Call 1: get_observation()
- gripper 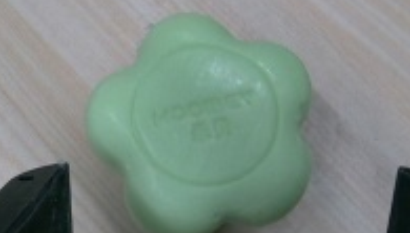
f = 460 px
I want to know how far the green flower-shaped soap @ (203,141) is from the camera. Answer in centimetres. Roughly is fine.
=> 12cm
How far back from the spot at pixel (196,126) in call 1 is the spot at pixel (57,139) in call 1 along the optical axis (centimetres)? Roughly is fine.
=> 3cm
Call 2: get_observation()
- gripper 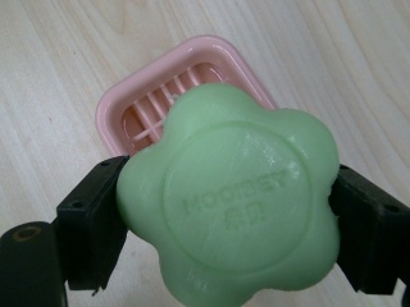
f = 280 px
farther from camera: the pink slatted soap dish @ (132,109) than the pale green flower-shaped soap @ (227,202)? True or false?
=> True
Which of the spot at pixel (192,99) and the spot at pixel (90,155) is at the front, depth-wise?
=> The spot at pixel (192,99)
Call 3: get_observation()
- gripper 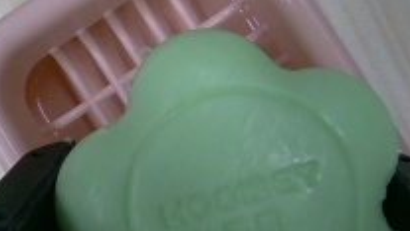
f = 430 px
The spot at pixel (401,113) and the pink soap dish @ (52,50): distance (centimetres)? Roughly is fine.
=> 11cm
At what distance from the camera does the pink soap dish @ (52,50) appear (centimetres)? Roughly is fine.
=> 11cm
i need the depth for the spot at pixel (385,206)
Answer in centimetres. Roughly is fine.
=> 8cm
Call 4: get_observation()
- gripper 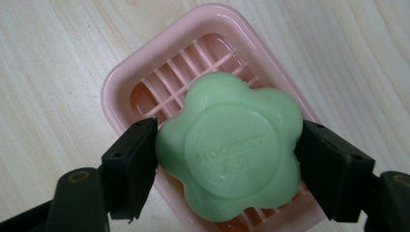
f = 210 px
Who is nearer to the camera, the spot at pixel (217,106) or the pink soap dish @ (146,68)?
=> The spot at pixel (217,106)
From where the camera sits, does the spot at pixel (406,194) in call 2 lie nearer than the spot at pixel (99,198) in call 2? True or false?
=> False
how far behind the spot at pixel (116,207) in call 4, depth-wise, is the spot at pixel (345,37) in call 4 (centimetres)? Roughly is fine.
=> 6cm
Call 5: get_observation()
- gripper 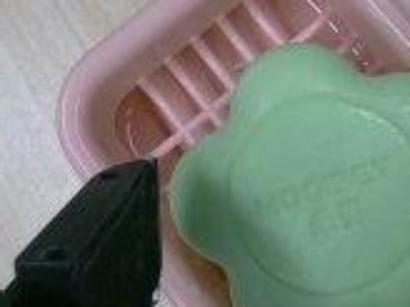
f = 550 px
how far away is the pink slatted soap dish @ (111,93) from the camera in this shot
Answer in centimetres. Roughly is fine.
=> 14cm
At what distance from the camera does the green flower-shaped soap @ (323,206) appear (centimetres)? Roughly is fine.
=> 10cm
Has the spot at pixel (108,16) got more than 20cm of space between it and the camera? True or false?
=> False
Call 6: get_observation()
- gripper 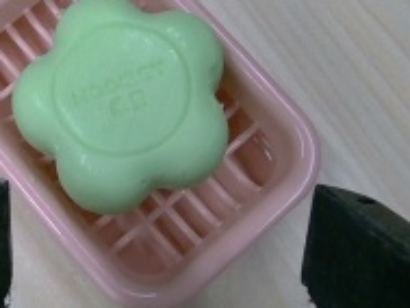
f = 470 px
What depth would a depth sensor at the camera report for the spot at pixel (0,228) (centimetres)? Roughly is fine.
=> 8cm
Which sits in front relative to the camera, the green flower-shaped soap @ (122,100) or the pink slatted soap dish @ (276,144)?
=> The green flower-shaped soap
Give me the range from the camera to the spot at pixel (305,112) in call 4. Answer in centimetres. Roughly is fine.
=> 9cm
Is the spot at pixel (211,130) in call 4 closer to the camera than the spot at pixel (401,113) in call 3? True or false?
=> True
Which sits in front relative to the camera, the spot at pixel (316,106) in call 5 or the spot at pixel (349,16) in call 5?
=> The spot at pixel (316,106) in call 5
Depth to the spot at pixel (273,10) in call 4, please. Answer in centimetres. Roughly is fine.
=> 13cm
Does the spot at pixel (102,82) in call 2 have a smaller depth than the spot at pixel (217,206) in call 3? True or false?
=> False
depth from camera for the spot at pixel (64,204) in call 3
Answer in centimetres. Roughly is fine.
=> 7cm
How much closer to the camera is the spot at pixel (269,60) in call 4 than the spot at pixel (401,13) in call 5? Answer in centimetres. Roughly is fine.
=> 2cm
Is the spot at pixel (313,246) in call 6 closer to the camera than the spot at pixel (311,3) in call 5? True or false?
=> True
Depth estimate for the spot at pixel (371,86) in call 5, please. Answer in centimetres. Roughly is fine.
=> 11cm
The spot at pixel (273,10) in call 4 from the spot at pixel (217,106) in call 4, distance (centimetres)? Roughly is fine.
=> 10cm
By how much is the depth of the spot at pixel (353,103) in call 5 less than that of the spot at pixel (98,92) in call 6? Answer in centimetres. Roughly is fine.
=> 3cm
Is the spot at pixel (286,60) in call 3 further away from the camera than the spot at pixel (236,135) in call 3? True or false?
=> True
